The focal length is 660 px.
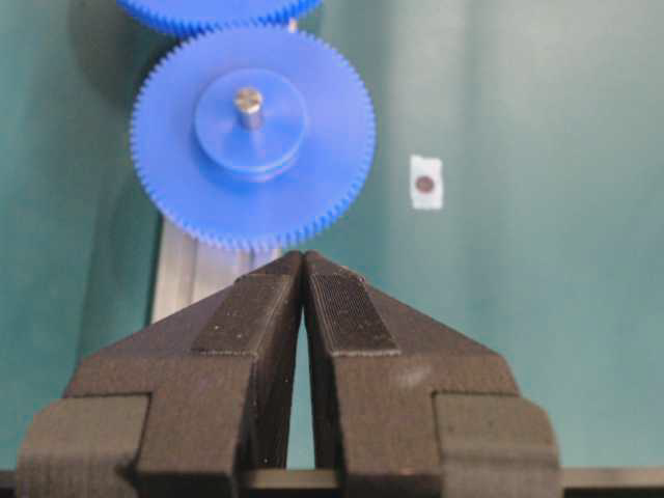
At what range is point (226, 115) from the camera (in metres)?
0.324

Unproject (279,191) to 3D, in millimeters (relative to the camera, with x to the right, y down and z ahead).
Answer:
(-20, -26, 325)

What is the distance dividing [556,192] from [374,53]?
13.9 cm

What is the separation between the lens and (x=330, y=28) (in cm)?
41.4

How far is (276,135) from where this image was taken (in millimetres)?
321

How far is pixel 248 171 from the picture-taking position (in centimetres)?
31.7

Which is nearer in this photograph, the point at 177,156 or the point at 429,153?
the point at 177,156

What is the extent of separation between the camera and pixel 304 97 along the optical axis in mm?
340

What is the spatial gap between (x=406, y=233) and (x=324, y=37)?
0.137 metres

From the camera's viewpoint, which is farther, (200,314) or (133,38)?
(133,38)

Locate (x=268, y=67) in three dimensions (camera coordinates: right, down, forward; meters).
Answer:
(-0.027, -0.092, 0.345)

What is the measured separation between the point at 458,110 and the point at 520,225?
0.080m

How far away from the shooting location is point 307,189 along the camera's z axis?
0.326 meters

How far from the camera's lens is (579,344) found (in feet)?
1.173

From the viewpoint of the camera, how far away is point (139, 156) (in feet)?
1.085

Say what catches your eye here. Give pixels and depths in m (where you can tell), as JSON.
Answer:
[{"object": "wider gear", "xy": [213, 11]}, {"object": "rail", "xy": [192, 272], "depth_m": 0.346}, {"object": "small gear", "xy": [251, 136], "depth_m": 0.320}]

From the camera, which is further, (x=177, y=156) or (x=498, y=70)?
(x=498, y=70)
